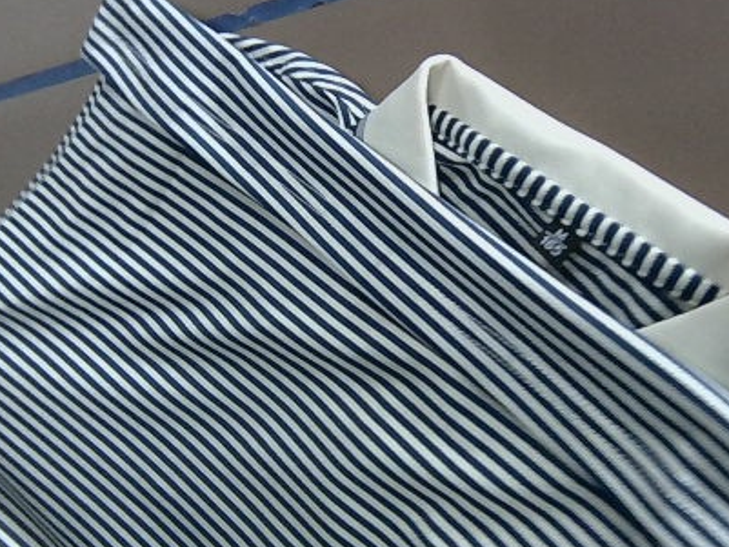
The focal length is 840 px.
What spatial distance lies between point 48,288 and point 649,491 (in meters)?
0.24

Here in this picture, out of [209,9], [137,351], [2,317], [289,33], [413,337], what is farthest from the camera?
[209,9]

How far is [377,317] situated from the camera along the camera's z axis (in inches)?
11.10

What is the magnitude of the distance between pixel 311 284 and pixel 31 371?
127mm

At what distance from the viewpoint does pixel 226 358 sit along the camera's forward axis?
310mm

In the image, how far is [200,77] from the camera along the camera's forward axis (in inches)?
12.54

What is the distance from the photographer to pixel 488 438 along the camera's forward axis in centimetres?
26.3

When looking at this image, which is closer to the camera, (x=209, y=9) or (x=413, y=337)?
(x=413, y=337)

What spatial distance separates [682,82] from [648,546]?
0.531ft

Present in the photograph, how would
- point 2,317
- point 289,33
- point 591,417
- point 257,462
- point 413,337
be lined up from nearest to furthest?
point 591,417 → point 413,337 → point 257,462 → point 2,317 → point 289,33

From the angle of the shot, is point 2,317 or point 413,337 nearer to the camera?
point 413,337

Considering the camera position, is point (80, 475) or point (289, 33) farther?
point (289, 33)

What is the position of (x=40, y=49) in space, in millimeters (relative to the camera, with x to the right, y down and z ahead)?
(-174, -120, 478)

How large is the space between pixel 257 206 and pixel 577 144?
0.375 ft

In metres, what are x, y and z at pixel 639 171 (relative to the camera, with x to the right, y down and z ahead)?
(0.093, -0.035, 0.278)

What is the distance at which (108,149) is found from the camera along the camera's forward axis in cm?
33.9

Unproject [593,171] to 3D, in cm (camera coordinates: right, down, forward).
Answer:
(7.8, -3.5, 28.3)

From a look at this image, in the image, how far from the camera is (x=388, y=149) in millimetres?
314

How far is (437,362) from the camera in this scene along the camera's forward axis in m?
0.27

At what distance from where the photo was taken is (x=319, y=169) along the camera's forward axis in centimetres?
29.2

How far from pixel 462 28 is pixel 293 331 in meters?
0.14

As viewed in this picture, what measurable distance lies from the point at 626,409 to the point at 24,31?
0.40 metres

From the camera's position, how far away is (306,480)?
0.953 ft
